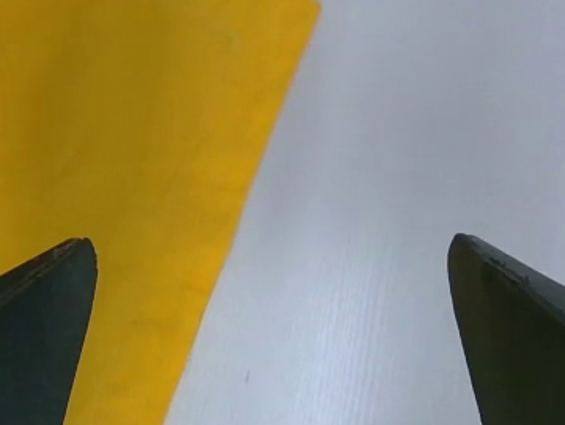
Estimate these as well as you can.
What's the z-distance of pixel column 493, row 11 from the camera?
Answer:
404 mm.
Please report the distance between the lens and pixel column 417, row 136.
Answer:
397 mm.
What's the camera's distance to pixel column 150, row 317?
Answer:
362 mm.
